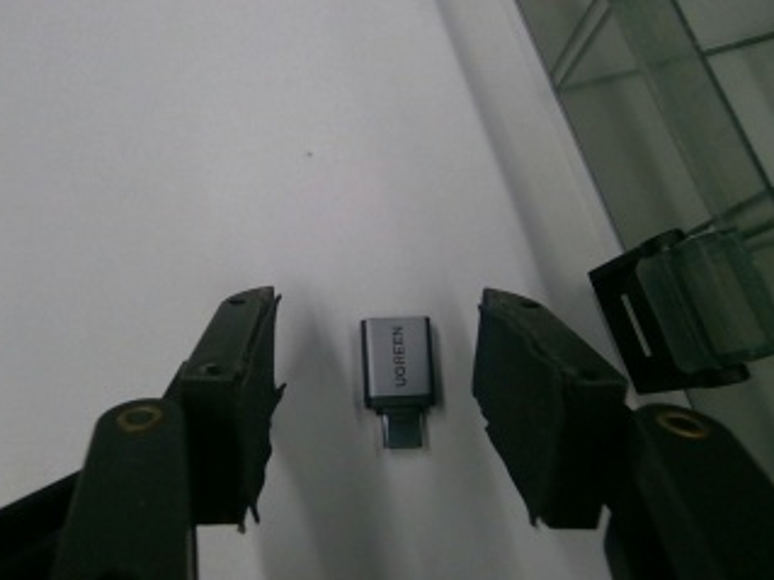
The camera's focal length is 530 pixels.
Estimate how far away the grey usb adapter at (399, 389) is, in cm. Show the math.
Real span ≈ 2.6 cm
Endpoints: (395, 319), (403, 448)
Span in pixels = √((403 − 395)² + (448 − 319)²) = 129 px
Distance = focal length × real span ÷ span in pixels = 530 × 2.6 ÷ 129 = 10.7 cm
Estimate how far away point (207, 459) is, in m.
0.069
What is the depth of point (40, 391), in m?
0.115
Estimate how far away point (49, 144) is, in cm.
12.9
